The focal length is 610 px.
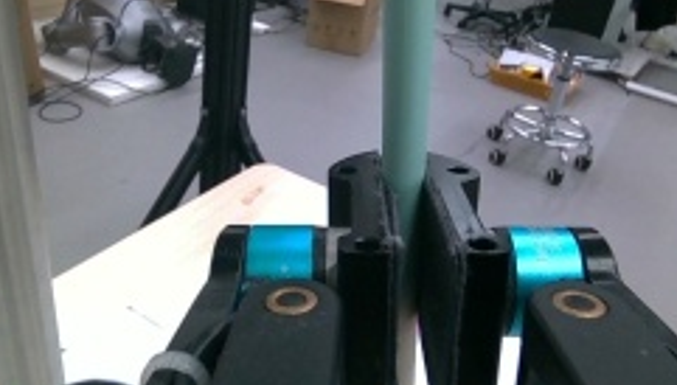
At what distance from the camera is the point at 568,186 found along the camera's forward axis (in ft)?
6.999

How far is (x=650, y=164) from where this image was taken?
2374 millimetres

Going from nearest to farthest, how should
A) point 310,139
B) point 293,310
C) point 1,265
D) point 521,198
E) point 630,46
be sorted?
point 293,310, point 1,265, point 521,198, point 310,139, point 630,46

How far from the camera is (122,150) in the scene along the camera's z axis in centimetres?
194.6

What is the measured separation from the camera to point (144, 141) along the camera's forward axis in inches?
79.15

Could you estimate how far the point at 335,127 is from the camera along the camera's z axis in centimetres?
226.3

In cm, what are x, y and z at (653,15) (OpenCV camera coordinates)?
(191.8, -108.0, 367.3)

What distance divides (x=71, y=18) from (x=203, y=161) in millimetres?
1335

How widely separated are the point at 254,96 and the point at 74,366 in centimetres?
203.7

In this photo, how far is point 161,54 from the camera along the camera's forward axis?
7.749 feet

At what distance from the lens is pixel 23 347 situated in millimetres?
155

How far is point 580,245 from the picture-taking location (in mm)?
83

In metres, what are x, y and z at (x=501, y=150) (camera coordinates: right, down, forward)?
(0.595, -0.155, 2.226)

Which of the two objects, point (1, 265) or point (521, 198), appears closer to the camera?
point (1, 265)

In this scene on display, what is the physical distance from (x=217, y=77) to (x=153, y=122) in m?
0.855

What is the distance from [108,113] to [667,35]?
355.1 cm

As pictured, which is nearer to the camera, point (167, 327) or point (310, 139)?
point (167, 327)

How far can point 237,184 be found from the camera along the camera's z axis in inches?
26.69

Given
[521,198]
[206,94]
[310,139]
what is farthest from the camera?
[310,139]

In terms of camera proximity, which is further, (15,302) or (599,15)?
(599,15)

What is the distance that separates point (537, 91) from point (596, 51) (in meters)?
0.806

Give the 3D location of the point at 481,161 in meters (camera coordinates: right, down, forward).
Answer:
(0.516, -0.112, 2.198)

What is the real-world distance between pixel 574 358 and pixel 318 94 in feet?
8.161
